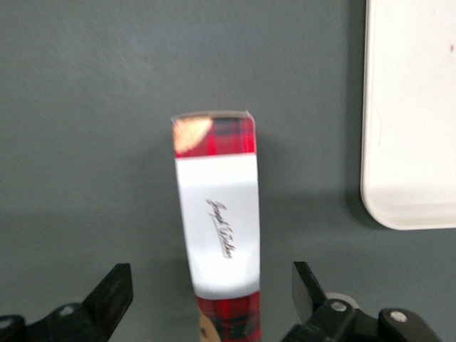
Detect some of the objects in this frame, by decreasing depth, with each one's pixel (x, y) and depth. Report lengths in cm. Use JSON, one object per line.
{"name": "white plastic tray", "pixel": [408, 182], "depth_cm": 21.7}
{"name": "red plaid cookie box", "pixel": [238, 319], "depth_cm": 14.4}
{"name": "red plaid cookie box", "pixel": [229, 134], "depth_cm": 12.7}

